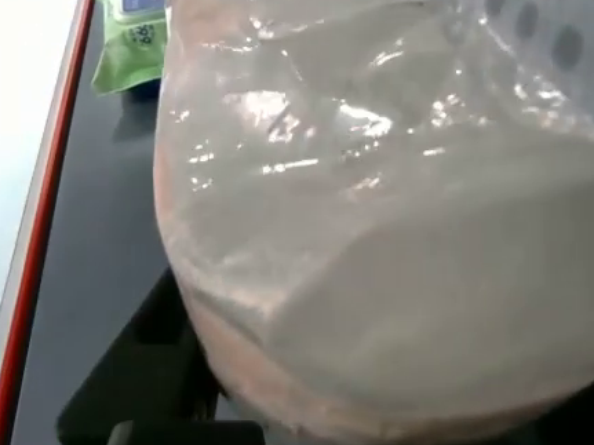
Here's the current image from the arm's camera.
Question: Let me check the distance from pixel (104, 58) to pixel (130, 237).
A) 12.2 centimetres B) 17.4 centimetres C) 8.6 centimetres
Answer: B

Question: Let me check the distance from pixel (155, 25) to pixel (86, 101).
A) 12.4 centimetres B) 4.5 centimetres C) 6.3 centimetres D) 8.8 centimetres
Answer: D

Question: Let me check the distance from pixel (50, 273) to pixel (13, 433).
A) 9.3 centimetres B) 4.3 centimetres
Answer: A

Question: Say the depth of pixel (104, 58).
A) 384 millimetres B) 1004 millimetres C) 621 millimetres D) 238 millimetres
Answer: A

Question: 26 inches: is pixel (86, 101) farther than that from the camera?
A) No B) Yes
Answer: A

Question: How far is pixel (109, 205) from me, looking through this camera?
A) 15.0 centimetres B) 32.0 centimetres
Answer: B

